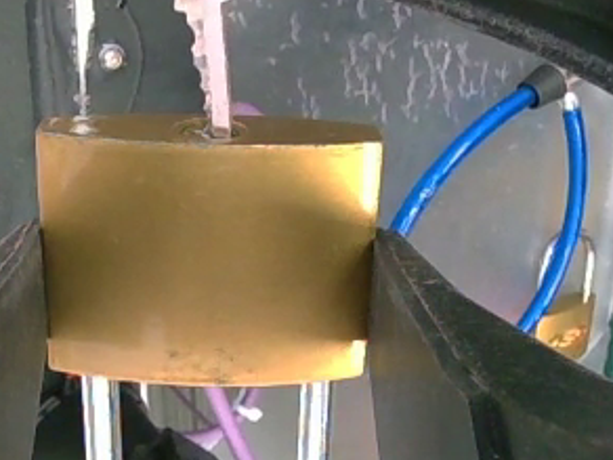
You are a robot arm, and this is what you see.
**So how far away from us is the point at column 580, row 255 in this picture? I need it in cm.**
The point at column 580, row 255 is at a depth of 63.1 cm.

**I'm trying to tell which is farther from the camera, the point at column 183, row 78 or the point at column 364, row 114.**
As for the point at column 183, row 78 and the point at column 364, row 114, the farther away is the point at column 364, row 114.

**Relative to the camera, is the point at column 454, row 404 farther off than the point at column 114, row 200? Answer yes or no.**
no

**Is the point at column 61, row 242 at less than 8 cm from the camera? Answer yes or no.**
no

**What's the depth of the point at column 297, row 253 in this frame? I need it in cm.**
The point at column 297, row 253 has a depth from the camera of 13.4 cm.

**What is the direct line distance between the point at column 61, row 242 and the point at column 454, row 404? I need it in cm.**
As the crow flies, the point at column 61, row 242 to the point at column 454, row 404 is 7.5 cm.

